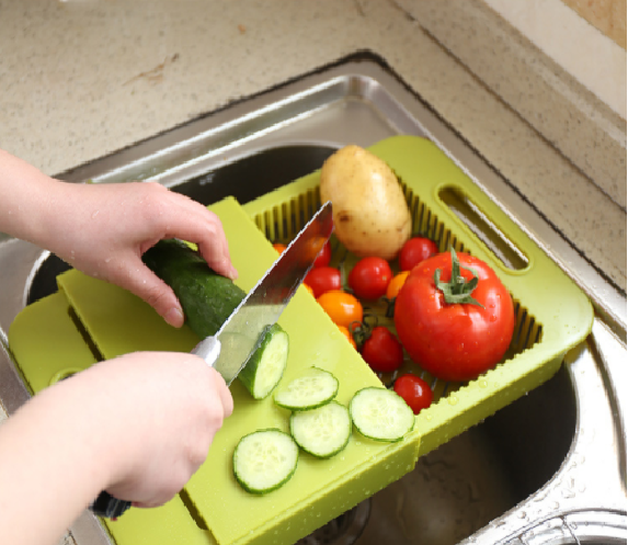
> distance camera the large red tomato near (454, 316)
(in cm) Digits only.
68.7
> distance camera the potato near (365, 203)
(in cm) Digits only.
75.6
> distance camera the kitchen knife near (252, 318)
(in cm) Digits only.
63.6
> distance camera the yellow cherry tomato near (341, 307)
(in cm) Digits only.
75.1
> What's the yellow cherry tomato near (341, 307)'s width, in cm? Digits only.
2.4
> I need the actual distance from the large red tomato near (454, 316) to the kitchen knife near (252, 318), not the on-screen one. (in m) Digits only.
0.143
